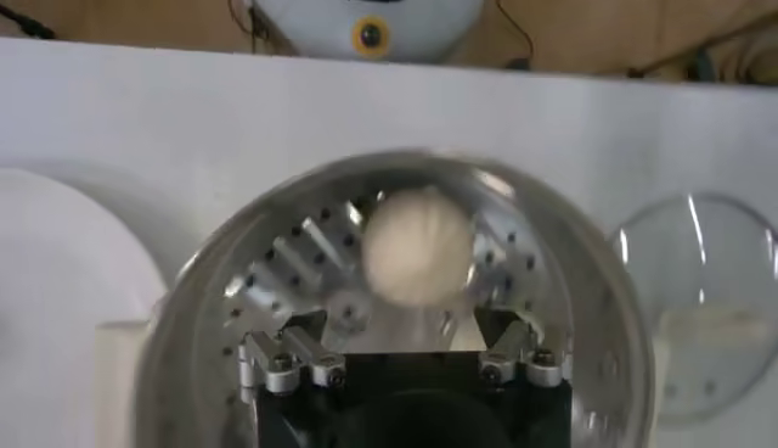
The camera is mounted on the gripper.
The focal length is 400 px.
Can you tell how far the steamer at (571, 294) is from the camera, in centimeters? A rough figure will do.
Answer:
~29 centimeters
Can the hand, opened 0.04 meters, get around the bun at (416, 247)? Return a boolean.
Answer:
false
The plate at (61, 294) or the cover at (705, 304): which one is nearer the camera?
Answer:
the plate
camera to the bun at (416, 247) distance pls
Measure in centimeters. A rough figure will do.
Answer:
~24 centimeters
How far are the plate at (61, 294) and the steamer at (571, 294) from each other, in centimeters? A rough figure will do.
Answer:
~47 centimeters
